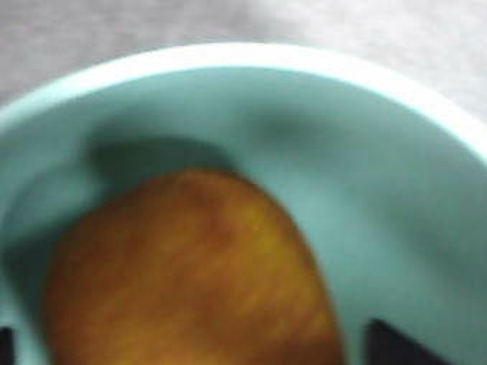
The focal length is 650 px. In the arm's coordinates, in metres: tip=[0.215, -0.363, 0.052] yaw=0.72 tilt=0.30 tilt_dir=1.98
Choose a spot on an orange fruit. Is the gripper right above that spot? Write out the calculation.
Orange fruit: pixel (196, 349)
Spot straight below the gripper: (200, 341)
Gap right in the picture ≈ -0.003 m
Gap up in the picture ≈ 0.005 m
Picture right, in the arm's axes = (cos(yaw), sin(yaw)) = (cos(0.72), sin(0.72)) = (0.752, 0.659)
Picture up, in the arm's axes = (-sin(yaw), cos(yaw)) = (-0.659, 0.752)
Move = gap right × picture right + gap up × picture up = -0.003 × (0.752, 0.659) + 0.005 × (-0.659, 0.752) = (-0.006, 0.002) m
Goal = tip + move = (0.215, -0.363) + (-0.006, 0.002) = (0.209, -0.361) m
Length of the move = √((-0.006)² + 0.002²) = 0.006 m
Lined up (within 0.02 m)? 0.006 < 0.02, so yes
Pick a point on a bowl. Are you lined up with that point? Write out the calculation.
Bowl: pixel (471, 213)
Spot straight below the gripper: (200, 341)
Gap right in the picture ≈ 0.044 m
Gap up in the picture ≈ 0.026 m
Picture right, in the arm's axes = (cos(yaw), sin(yaw)) = (cos(0.72), sin(0.72)) = (0.752, 0.659)
Picture up, in the arm's axes = (-sin(yaw), cos(yaw)) = (-0.659, 0.752)
Move = gap right × picture right + gap up × picture up = 0.044 × (0.752, 0.659) + 0.026 × (-0.659, 0.752) = (0.016, 0.049) m
Goal = tip + move = (0.215, -0.363) + (0.016, 0.049) = (0.231, -0.314) m
Length of the move = √(0.016² + 0.049²) = 0.052 m
Lined up (within 0.02 m)? 0.052 ≥ 0.02, so no
